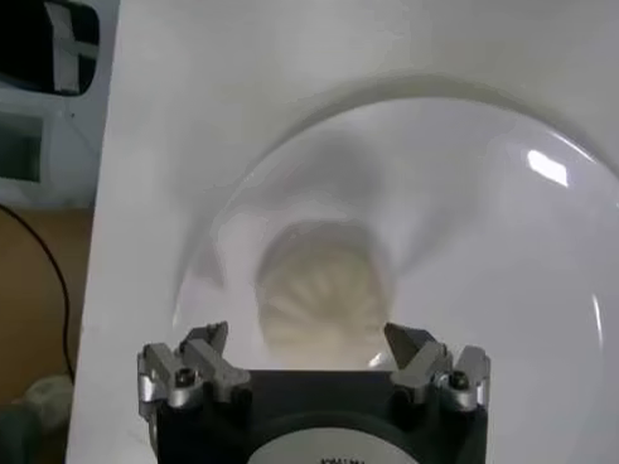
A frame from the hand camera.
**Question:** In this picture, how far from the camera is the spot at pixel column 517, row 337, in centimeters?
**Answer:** The spot at pixel column 517, row 337 sits about 27.8 cm away.

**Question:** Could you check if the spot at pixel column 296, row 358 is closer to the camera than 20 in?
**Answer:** yes

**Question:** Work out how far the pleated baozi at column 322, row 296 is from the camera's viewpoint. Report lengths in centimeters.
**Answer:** About 22.2 cm.

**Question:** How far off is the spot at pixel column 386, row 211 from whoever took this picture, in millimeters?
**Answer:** The depth is 266 mm.

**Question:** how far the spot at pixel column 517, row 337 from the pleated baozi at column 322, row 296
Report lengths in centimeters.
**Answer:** I get 14.6 cm.

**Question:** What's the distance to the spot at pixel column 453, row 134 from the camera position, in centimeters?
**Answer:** 25.6 cm, roughly.

